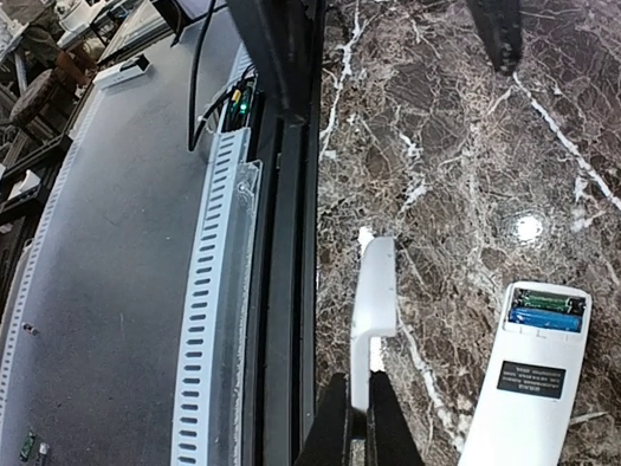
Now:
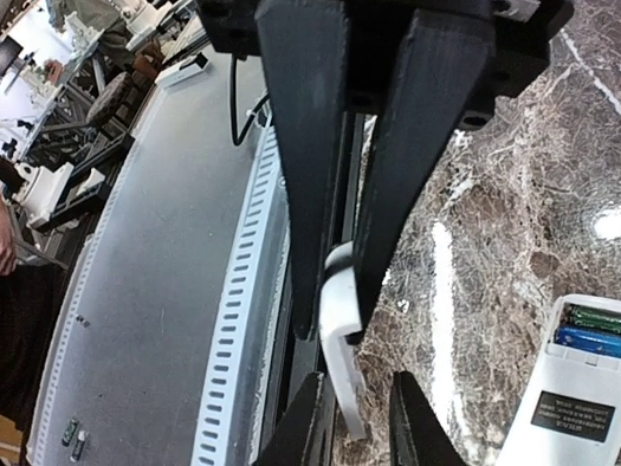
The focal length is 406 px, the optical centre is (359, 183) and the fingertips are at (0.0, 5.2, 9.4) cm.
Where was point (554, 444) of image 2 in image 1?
[518, 403]
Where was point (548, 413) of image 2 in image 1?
[510, 378]
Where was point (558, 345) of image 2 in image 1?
[513, 323]
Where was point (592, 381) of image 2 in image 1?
[544, 350]
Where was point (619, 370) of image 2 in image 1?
[565, 340]
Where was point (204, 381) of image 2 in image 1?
[175, 382]
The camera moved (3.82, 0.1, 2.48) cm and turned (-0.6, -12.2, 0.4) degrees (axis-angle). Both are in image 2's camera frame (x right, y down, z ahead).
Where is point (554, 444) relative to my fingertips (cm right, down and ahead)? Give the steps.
Match in image 1: (518, 403)
Lens distortion: too large to triangulate
Depth ≈ 14.1 cm
Right of the camera ≈ 8.7 cm
Down from the camera ≈ 11.7 cm
Offset = (right, down, depth) - fingertips = (8.7, 11.7, 14.1) - (0.0, 5.2, 9.4) = (8.7, 6.5, 4.7) cm
Between the fingers? no
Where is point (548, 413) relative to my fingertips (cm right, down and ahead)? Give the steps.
Match in image 1: (510, 378)
Lens distortion: too large to triangulate
Depth ≈ 15.0 cm
Right of the camera ≈ 8.6 cm
Down from the camera ≈ 10.4 cm
Offset = (right, down, depth) - fingertips = (8.6, 10.4, 15.0) - (0.0, 5.2, 9.4) = (8.6, 5.2, 5.6) cm
Between the fingers? no
